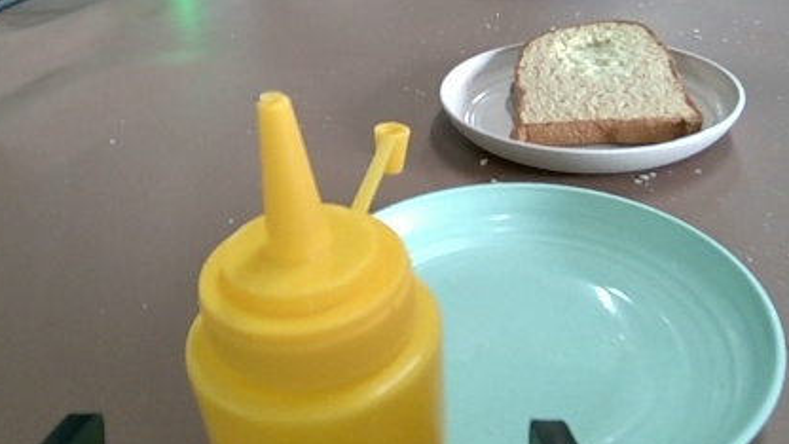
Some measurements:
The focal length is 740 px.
Q1. Does the right side of the frame lie nearer to the mint-green plate at (598, 315) than the left side does?
A. yes B. no
A1. A.

Q2. To group a napkin with the mint-green plate at (598, 315), which side of the photo, right or left, should it be placed on?
A. left B. right
A2. B.

